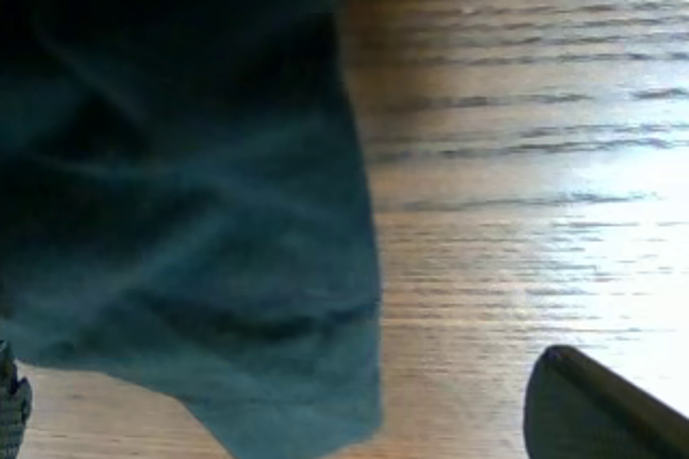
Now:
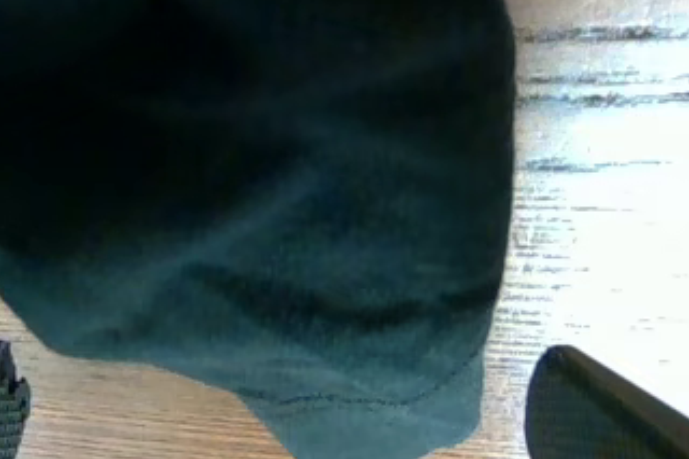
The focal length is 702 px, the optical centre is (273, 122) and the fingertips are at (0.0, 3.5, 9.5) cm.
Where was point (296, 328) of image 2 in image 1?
[212, 340]
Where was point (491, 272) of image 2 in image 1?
[366, 295]
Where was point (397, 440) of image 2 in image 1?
[309, 438]
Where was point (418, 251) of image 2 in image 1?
[305, 277]
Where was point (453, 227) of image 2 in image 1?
[330, 258]
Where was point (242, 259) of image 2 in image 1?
[167, 285]
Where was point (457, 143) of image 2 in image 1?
[320, 194]
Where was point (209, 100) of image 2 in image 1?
[128, 165]
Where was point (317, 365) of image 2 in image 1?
[233, 371]
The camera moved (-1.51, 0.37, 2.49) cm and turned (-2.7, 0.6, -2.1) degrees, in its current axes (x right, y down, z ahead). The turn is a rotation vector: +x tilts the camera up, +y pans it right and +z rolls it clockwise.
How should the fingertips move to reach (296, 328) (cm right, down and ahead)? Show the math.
In image 1: (212, 340)
Lens distortion: small
Without the rotation = (212, 340) rotated by (2.7, -0.6, 2.1) degrees = (198, 302)
Disparity in x = 198 - 296 = -98 px
Pixels from centre = 198 - 273 = -75 px
Depth = (focal length * move right - pixels from centre * move ahead) / disparity = (702 * (-1.51) - (-75) * 2.49) / (-98) = (-1060.02 - (-186.75)) / (-98) = -873.27 / (-98) = 8.9 cm
Right of the camera = (x - centre x) * depth / focal length = (296 - 273) * 8.9 / 702 = 0.3 cm
Down from the camera = (y - centre y) * depth / focal length = (328 - 122) * 8.9 / 702 = 2.6 cm
From the fingertips = (right, down, depth) - fingertips = (0.3, 2.6, 8.9) - (0.0, 3.5, 9.5) = (0.3, -0.9, -0.6) cm
Between the fingers? maybe
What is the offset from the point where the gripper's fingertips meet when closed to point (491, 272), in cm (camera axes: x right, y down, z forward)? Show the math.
In image 1: (366, 295)
Lens distortion: small
Without the rotation = (366, 295) rotated by (2.7, -0.6, 2.1) degrees = (352, 263)
Disparity in x = 352 - 491 = -139 px
Pixels from centre = 352 - 273 = 79 px
Depth = (focal length * move right - pixels from centre * move ahead) / disparity = (702 * (-1.51) - 79 * 2.49) / (-139) = (-1060.02 - 196.71) / (-139) = -1256.73 / (-139) = 9.0 cm
Right of the camera = (x - centre x) * depth / focal length = (491 - 273) * 9.0 / 702 = 2.8 cm
Down from the camera = (y - centre y) * depth / focal length = (272 - 122) * 9.0 / 702 = 1.9 cm
From the fingertips = (right, down, depth) - fingertips = (2.8, 1.9, 9.0) - (0.0, 3.5, 9.5) = (2.8, -1.6, -0.5) cm
Between the fingers? maybe
